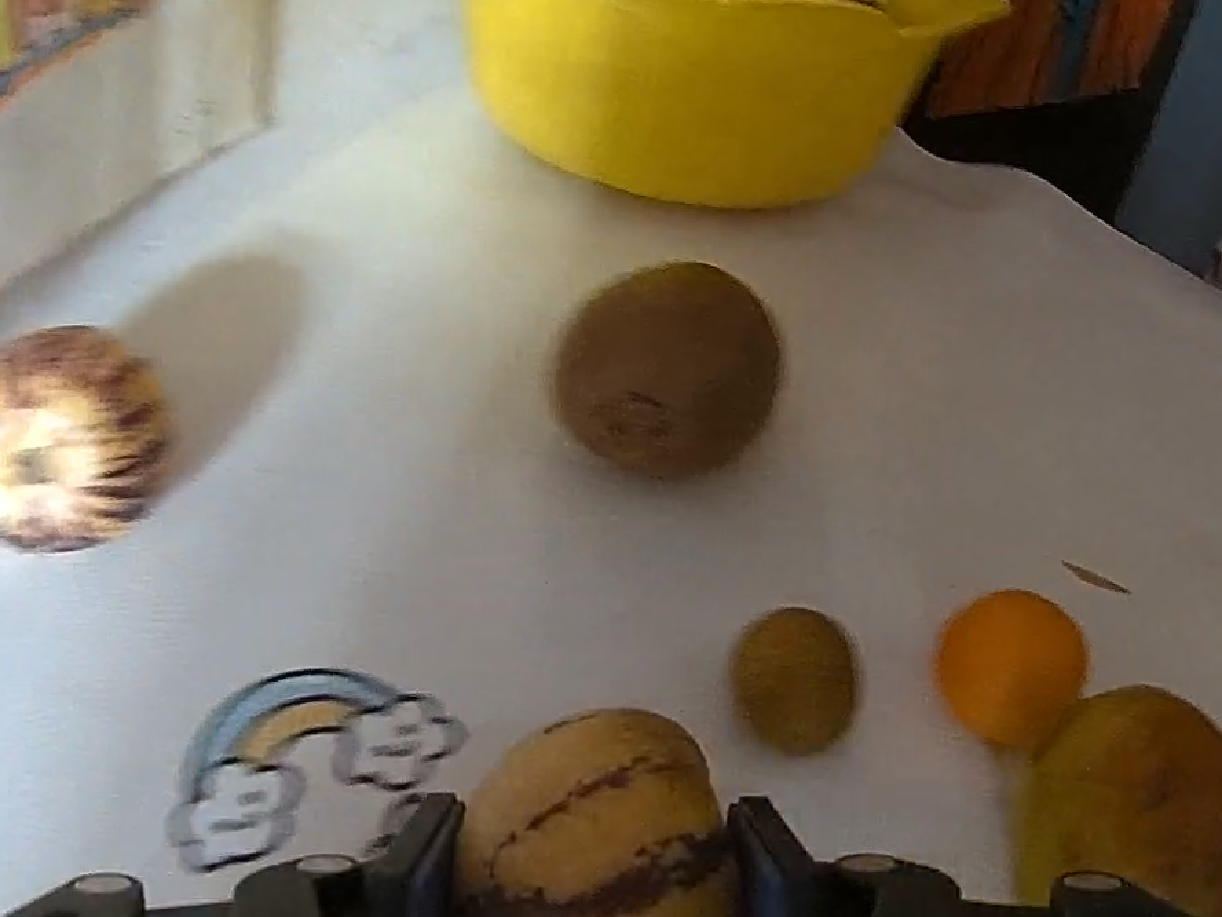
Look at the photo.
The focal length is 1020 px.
Query: If you subtract the horizontal image position of the small brown round fruit at (54, 431) from that of the kiwi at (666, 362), measured from the left edge, is the result positive?
1) yes
2) no
Result: 1
Query: To widen the gap between the kiwi and the small brown round fruit at (54, 431) by nudging only the small brown round fruit at (54, 431), which side of the small brown round fruit at (54, 431) do you touch, left or right, in the camera's view?
1) right
2) left
Result: 1
